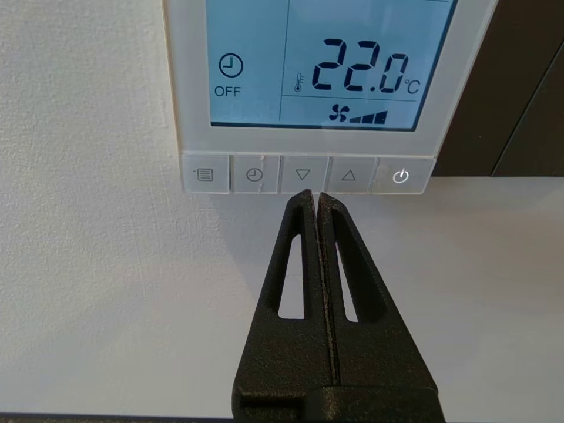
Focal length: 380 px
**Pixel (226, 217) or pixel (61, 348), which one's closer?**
Pixel (226, 217).

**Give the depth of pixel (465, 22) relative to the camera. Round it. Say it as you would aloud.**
Ten centimetres.

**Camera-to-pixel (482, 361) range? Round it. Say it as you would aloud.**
Twenty-six centimetres.

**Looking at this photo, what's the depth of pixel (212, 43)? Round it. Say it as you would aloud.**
Ten centimetres.

